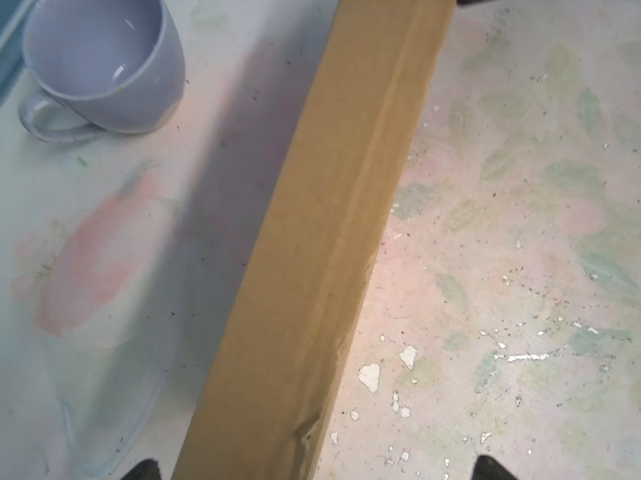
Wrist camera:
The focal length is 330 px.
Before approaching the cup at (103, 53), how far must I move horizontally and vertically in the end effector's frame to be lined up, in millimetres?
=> In the gripper's own frame, pointing the fingers straight at the cup at (103, 53) calls for a shift of 191 mm left and 119 mm up.
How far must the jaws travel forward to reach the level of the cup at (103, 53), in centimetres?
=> The cup at (103, 53) is 29.0 cm ahead.
